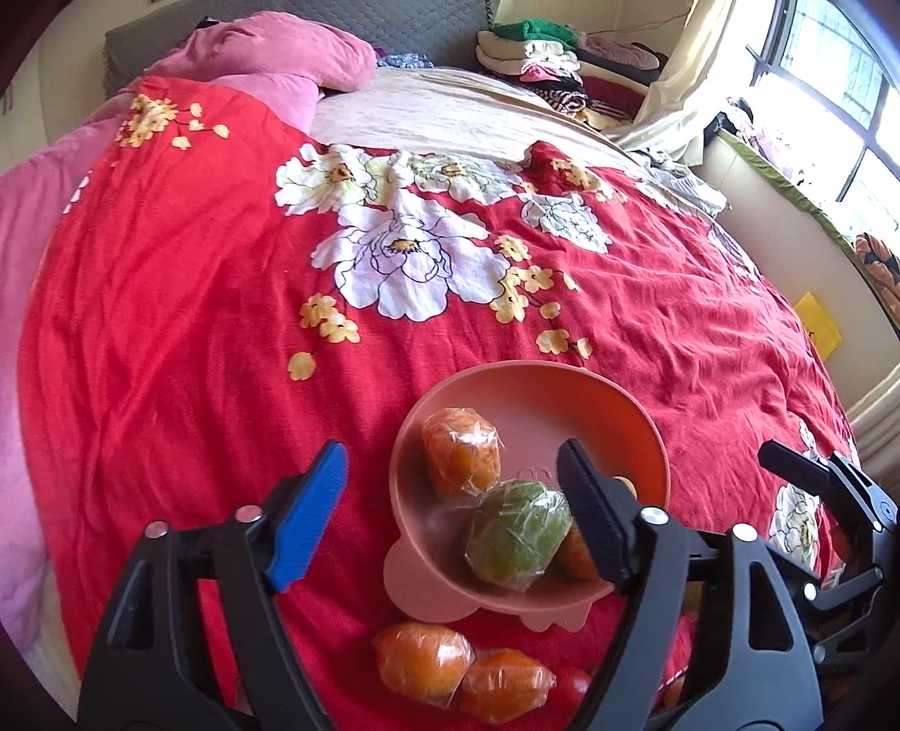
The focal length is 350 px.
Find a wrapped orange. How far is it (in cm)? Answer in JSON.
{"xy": [462, 459], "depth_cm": 14.3}
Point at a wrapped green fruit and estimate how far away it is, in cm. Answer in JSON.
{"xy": [518, 535], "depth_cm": 13.0}
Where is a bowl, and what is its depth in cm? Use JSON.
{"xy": [540, 383], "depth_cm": 19.3}
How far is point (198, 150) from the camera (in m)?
0.180
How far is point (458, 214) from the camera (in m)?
0.314
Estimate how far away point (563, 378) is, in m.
0.194
